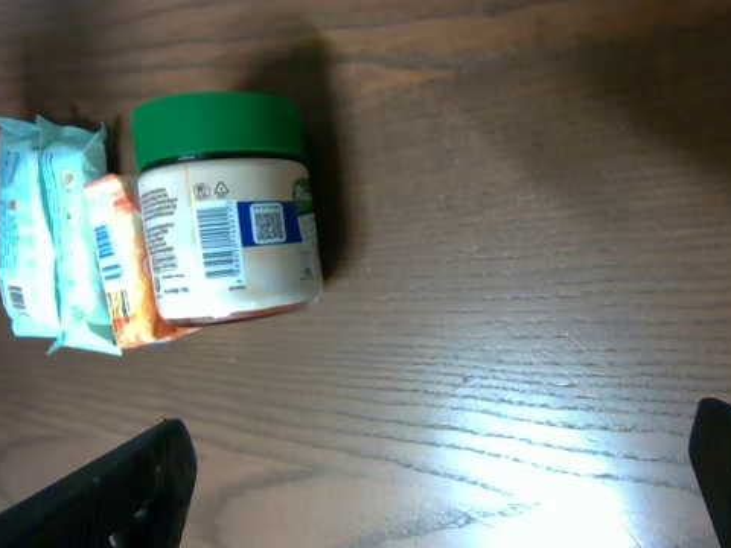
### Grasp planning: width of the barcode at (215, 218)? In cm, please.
1.3 cm

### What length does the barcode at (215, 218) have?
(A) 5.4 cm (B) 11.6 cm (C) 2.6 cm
C

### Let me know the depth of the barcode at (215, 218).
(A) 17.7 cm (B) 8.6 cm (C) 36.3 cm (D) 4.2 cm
A

